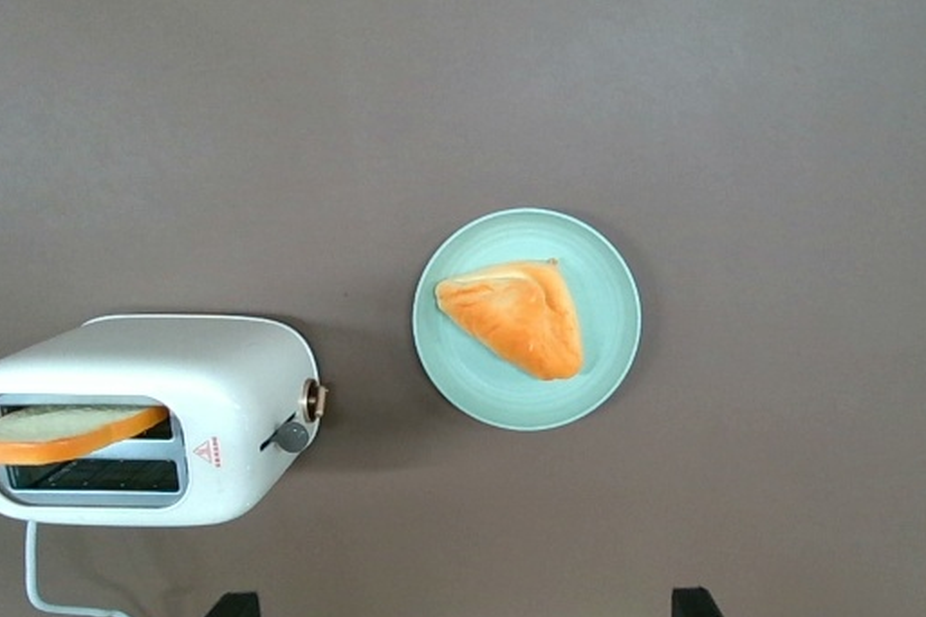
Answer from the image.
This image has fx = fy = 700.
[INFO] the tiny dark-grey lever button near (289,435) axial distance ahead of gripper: 361 millimetres
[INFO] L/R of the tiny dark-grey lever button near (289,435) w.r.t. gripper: Left
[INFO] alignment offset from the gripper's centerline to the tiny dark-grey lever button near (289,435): 163 millimetres left and 61 millimetres down
